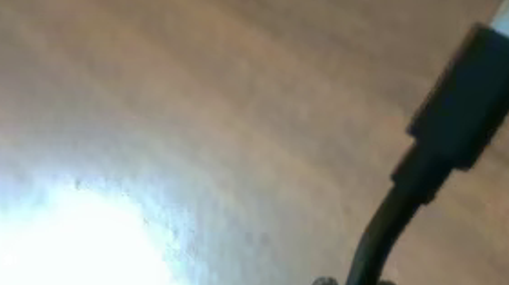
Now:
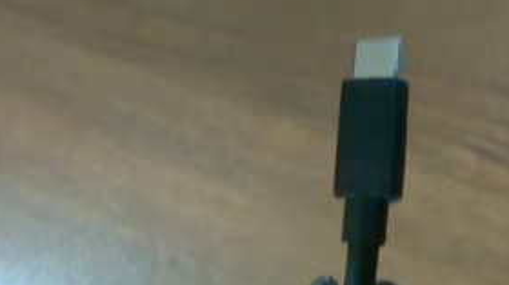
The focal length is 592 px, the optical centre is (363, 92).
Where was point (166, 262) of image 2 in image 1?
[259, 237]
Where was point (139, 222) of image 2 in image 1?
[242, 192]
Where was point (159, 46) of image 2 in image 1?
[288, 16]
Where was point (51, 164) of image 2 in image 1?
[177, 117]
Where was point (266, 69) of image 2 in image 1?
[387, 60]
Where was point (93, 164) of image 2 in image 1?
[211, 125]
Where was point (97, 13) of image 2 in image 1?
out of view
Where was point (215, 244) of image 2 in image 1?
[306, 232]
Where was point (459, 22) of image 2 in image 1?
out of view
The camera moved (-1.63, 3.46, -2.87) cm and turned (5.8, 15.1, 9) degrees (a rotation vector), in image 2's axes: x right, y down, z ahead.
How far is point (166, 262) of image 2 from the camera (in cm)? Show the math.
Same point in image 1: (259, 237)
Lens distortion: small
Corrected for the turn = (259, 237) rotated by (-5.8, -15.1, -9) degrees = (113, 347)
Parallax in y = 347 - 262 = 85 px
Pixels from centre = 347 - 92 = 255 px
Depth = (focal length · move down - pixels from centre · move ahead) / parallax = (592 · 3.46 - 255 · (-2.87)) / 85 = (2048.32 - (-731.85)) / 85 = 2780.17 / 85 = 32.7 cm
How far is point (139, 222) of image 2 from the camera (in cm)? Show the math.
Same point in image 1: (242, 192)
Lens distortion: small
Corrected for the turn = (242, 192) rotated by (-5.8, -15.1, -9) degrees = (86, 301)
Parallax in y = 301 - 222 = 79 px
Pixels from centre = 301 - 92 = 209 px
Depth = (focal length · move down - pixels from centre · move ahead) / parallax = (592 · 3.46 - 209 · (-2.87)) / 79 = (2048.32 - (-599.83)) / 79 = 2648.15 / 79 = 33.5 cm
